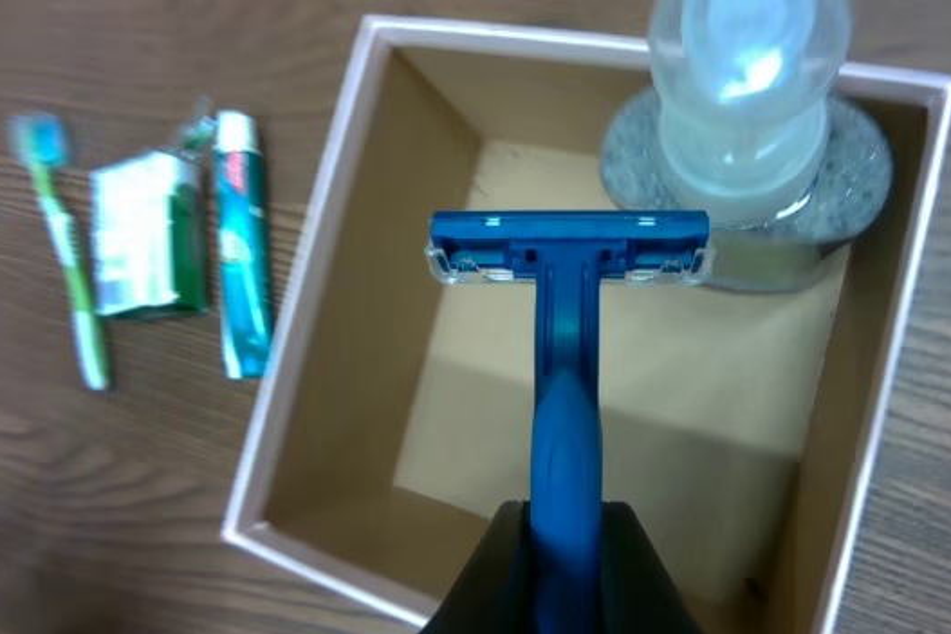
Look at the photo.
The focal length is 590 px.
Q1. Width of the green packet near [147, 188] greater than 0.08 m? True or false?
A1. false

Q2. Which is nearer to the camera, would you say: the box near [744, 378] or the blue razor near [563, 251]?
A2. the blue razor

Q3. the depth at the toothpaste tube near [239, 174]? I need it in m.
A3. 0.316 m

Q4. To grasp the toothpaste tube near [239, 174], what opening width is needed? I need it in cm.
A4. 2.4 cm

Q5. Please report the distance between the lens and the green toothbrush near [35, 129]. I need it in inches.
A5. 14.6 in

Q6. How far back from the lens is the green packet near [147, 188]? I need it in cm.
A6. 31.8 cm

